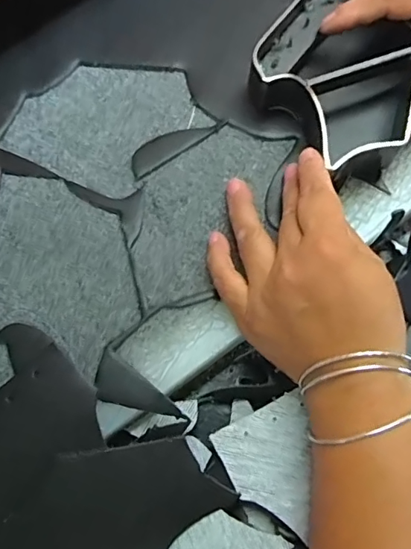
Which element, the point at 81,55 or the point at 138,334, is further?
the point at 81,55

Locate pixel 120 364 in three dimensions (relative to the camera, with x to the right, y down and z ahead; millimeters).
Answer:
(-54, 57, 307)

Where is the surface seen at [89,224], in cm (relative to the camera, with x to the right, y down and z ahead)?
(-7.8, -3.2, 33.4)

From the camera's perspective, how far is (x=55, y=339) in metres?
0.307

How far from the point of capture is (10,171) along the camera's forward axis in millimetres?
344

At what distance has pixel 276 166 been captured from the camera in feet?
1.155

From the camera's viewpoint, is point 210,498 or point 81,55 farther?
point 81,55

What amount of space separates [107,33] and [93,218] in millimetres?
141

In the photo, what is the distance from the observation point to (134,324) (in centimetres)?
31.2

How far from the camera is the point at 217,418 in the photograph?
328 millimetres

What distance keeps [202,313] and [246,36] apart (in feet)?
0.674

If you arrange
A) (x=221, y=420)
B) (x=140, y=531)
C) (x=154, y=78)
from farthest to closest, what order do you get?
(x=154, y=78) > (x=221, y=420) > (x=140, y=531)

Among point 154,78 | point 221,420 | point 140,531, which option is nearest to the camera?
point 140,531

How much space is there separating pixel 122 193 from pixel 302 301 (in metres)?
0.146

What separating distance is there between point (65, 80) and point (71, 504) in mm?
286

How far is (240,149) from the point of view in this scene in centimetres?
35.5

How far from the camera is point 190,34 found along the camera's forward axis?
0.381 metres

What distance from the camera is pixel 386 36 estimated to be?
0.370 m

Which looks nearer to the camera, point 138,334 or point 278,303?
point 278,303

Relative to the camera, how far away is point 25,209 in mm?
337

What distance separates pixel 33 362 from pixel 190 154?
0.174 meters

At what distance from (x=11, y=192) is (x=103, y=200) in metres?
0.062

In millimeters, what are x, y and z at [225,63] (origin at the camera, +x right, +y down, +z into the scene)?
(13, -148, 374)
